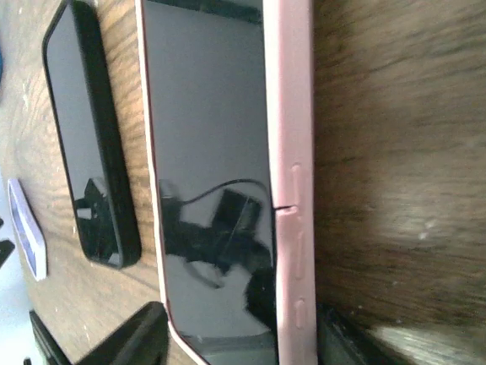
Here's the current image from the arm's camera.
### In the wrist cam, what up/down offset separates the end effector's pointing axis from the phone @ (227, 67)? Report lengths in millimetres.
up: 67mm

### How far should the hand move laterally to line up with the phone @ (227, 67)? Report lengths in millimetres.
left: 4mm

